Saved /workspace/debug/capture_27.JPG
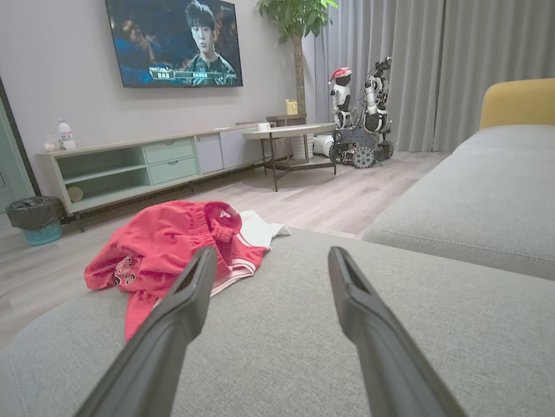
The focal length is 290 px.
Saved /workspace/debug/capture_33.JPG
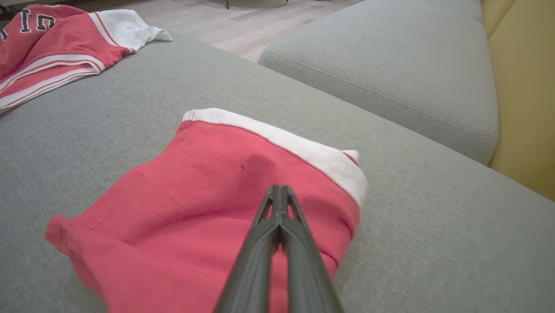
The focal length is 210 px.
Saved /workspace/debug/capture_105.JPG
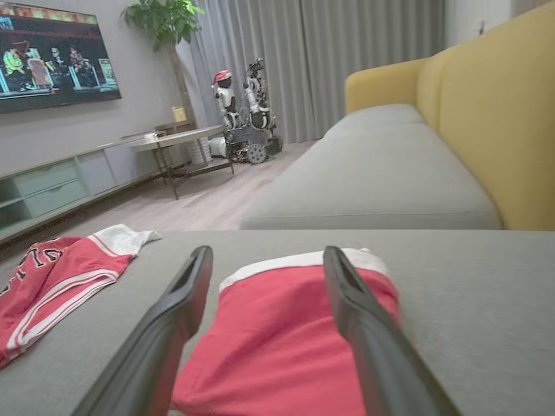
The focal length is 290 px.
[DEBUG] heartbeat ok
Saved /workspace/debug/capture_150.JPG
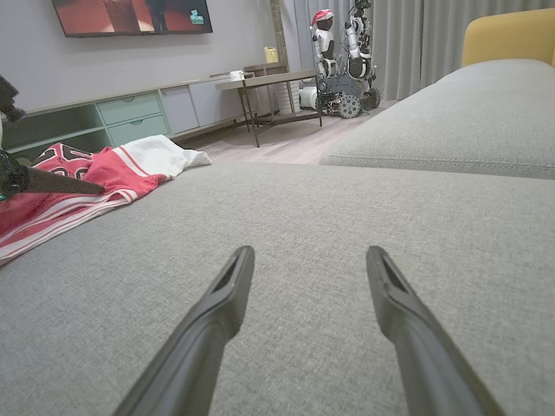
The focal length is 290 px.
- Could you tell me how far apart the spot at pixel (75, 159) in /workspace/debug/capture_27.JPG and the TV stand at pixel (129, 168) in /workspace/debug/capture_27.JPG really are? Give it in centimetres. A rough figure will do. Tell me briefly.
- Roughly 33 centimetres in a straight line.
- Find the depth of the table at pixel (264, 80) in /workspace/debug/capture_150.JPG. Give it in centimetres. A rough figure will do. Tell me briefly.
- About 209 centimetres.
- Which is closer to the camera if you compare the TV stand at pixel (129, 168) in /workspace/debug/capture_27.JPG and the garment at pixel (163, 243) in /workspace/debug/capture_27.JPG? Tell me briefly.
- The garment is closer to the camera.
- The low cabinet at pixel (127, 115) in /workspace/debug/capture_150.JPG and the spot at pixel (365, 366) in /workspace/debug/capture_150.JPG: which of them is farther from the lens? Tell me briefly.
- The low cabinet at pixel (127, 115) in /workspace/debug/capture_150.JPG is further.
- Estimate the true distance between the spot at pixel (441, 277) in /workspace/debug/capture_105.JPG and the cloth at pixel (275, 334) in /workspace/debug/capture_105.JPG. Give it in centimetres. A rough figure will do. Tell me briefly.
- Estimated: 19 centimetres.
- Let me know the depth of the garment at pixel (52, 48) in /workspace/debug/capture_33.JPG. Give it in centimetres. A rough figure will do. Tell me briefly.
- Around 29 centimetres.
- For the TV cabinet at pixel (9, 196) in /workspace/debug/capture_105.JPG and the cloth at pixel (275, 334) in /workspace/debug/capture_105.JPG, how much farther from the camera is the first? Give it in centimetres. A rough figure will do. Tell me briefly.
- Around 154 centimetres deeper.
